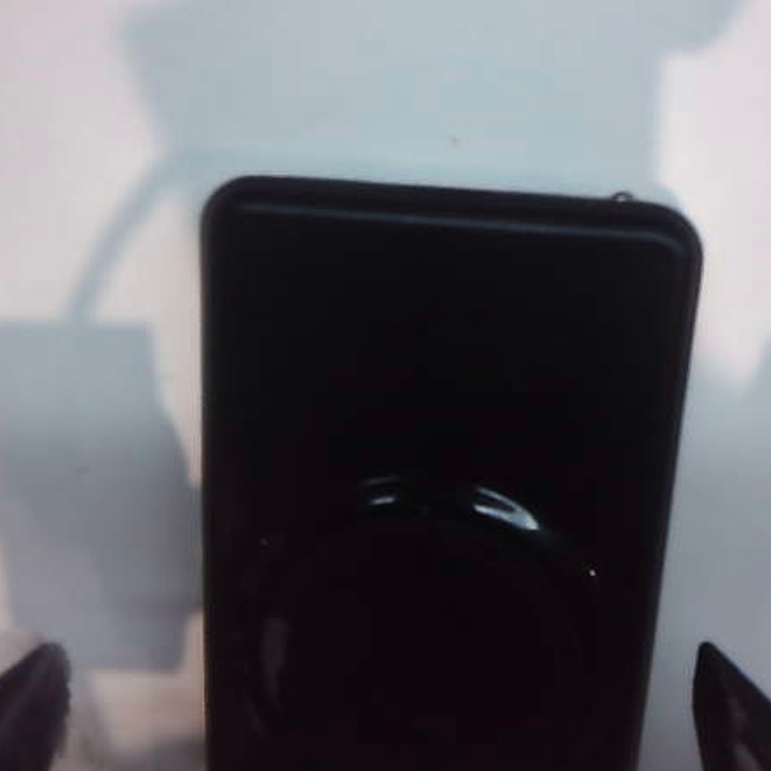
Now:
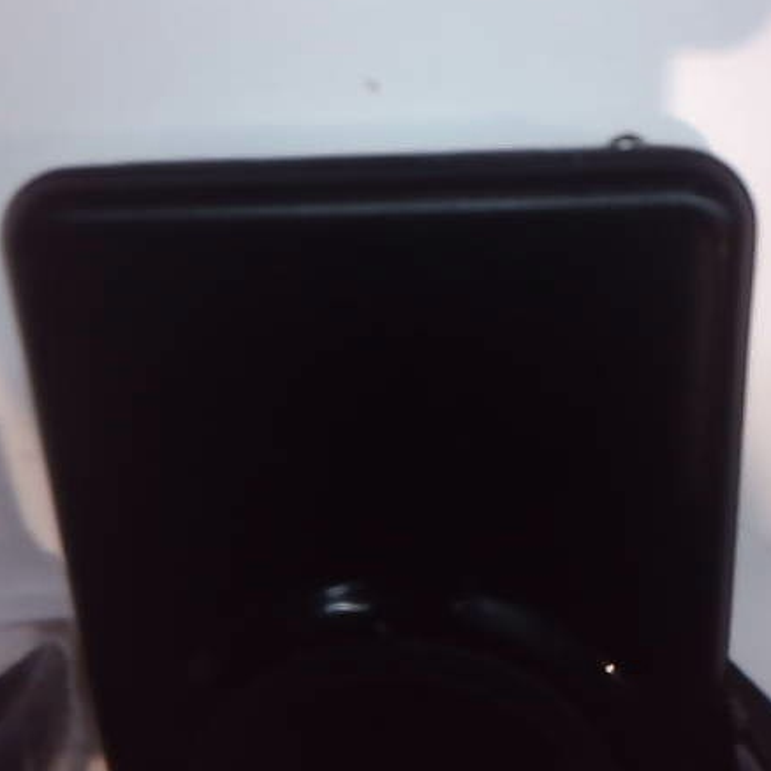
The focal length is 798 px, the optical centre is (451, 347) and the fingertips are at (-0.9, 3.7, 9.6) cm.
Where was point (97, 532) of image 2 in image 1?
[233, 422]
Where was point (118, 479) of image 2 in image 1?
[253, 386]
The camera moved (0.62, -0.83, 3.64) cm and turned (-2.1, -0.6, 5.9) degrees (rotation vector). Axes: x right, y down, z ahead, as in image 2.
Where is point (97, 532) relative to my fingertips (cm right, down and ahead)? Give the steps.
Match in image 1: (233, 422)
Lens distortion: small
With the camera's turn undone = (233, 422) rotated by (2.1, 0.6, -5.9) degrees = (250, 414)
Shift in x = 250 - 97 = 153 px
Pixels from centre = 250 - 451 = -201 px
Depth = (focal length * move right - pixels from centre * move ahead) / shift = (798 * 0.62 - (-201) * 3.64) / 153 = (494.76 - (-731.64)) / 153 = 1226.4 / 153 = 8.0 cm
Right of the camera = (x - centre x) * depth / focal length = (97 - 451) * 8.0 / 798 = -3.5 cm
Down from the camera = (y - centre y) * depth / focal length = (532 - 347) * 8.0 / 798 = 1.9 cm
From the fingertips = (right, down, depth) - fingertips = (-3.5, 1.9, 8.0) - (-0.9, 3.7, 9.6) = (-2.6, -1.8, -1.6) cm
Between the fingers? no
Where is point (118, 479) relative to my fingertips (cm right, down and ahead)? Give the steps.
Match in image 1: (253, 386)
Lens distortion: small
With the camera's turn undone = (253, 386) rotated by (2.1, 0.6, -5.9) degrees = (266, 376)
Shift in x = 266 - 118 = 148 px
Pixels from centre = 266 - 451 = -185 px
Depth = (focal length * move right - pixels from centre * move ahead) / shift = (798 * 0.62 - (-185) * 3.64) / 148 = (494.76 - (-673.4)) / 148 = 1168.16 / 148 = 7.9 cm
Right of the camera = (x - centre x) * depth / focal length = (118 - 451) * 7.9 / 798 = -3.3 cm
Down from the camera = (y - centre y) * depth / focal length = (479 - 347) * 7.9 / 798 = 1.3 cm
From the fingertips = (right, down, depth) - fingertips = (-3.3, 1.3, 7.9) - (-0.9, 3.7, 9.6) = (-2.4, -2.4, -1.7) cm
Between the fingers? no
